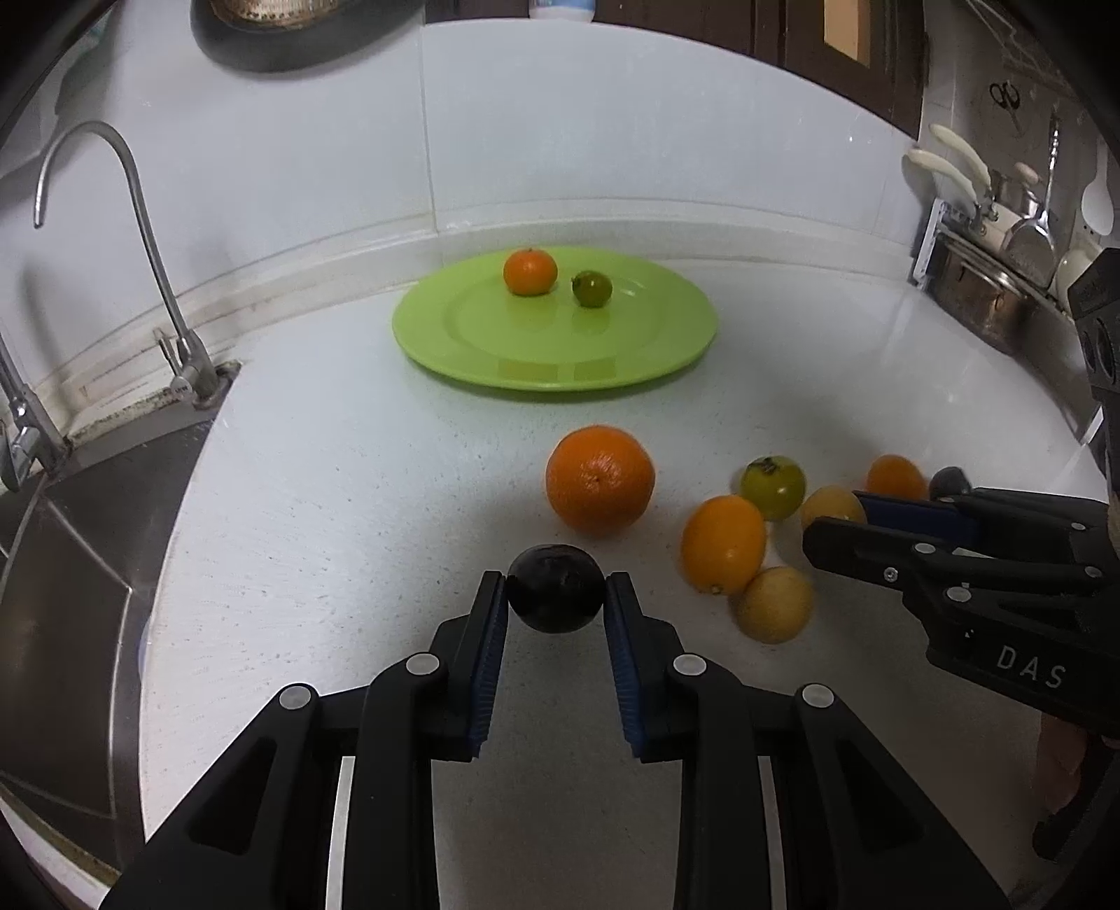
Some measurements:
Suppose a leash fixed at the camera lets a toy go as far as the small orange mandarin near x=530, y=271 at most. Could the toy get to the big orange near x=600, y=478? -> Yes
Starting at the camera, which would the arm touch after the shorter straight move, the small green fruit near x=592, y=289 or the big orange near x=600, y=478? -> The big orange
